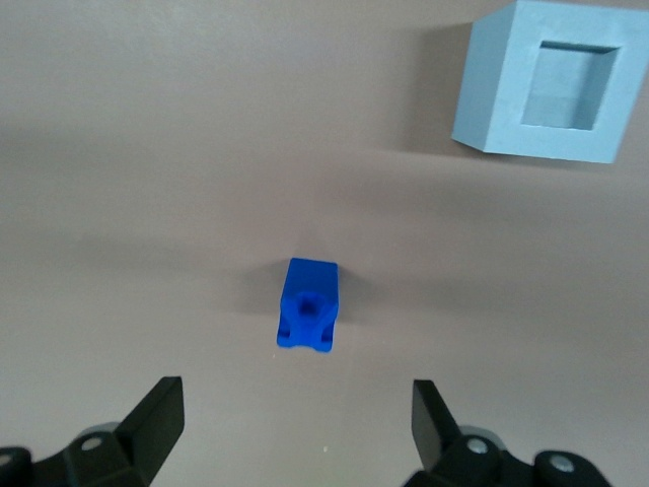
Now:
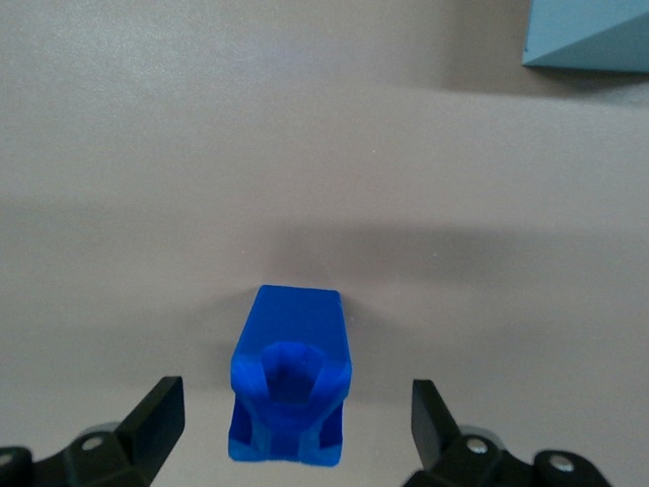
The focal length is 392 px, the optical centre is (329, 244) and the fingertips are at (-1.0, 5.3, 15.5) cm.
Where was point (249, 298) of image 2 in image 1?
[284, 265]
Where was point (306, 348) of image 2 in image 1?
[316, 295]
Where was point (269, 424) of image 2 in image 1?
[298, 328]
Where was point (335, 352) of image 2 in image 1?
[331, 298]
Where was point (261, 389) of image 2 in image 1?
[294, 312]
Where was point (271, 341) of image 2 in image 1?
[299, 291]
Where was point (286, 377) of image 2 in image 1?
[306, 308]
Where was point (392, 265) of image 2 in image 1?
[370, 249]
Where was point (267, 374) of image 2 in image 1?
[297, 306]
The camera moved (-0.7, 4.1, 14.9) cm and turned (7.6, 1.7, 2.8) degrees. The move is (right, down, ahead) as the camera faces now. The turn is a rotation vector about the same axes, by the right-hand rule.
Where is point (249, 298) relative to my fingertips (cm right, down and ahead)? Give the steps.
Same point in image 1: (284, 265)
Lens distortion: small
Corrected for the turn = (284, 265) rotated by (-7.6, -1.7, -2.8) degrees = (274, 321)
Parallax in x = 274 − 249 = 25 px
Pixels from centre = 274 − 329 = -55 px
Depth = (focal length × move right − pixels from centre × move ahead) / parallax = (392 × (-0.7) − (-55) × 14.9) / 25 = (-274.4 − (-819.5)) / 25 = 545.1 / 25 = 21.8 cm
Right of the camera = (x − centre x) × depth / focal length = (249 − 329) × 21.8 / 392 = -4.4 cm
Down from the camera = (y − centre y) × depth / focal length = (298 − 244) × 21.8 / 392 = 3.0 cm
Offset = (right, down, depth) − fingertips = (-4.4, 3.0, 21.8) − (-1.0, 5.3, 15.5) = (-3.4, -2.3, 6.3) cm
Is that point where the fingertips would close? no
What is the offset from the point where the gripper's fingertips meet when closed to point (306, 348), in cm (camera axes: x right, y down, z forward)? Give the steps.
Same point in image 1: (316, 295)
Lens distortion: small
Corrected for the turn = (316, 295) rotated by (-7.6, -1.7, -2.8) degrees = (308, 350)
Parallax in x = 308 − 306 = 2 px, too small to triangulate
Depth by eye ≈ 15.8 cm
Right of the camera = (x − centre x) × depth / focal length = (306 − 329) × 15.8 / 392 = -0.9 cm
Down from the camera = (y − centre y) × depth / focal length = (348 − 244) × 15.8 / 392 = 4.2 cm
Offset = (right, down, depth) − fingertips = (-0.9, 4.2, 15.8) − (-1.0, 5.3, 15.5) = (0.1, -1.1, 0.3) cm
Is that point where the fingertips would close? maybe
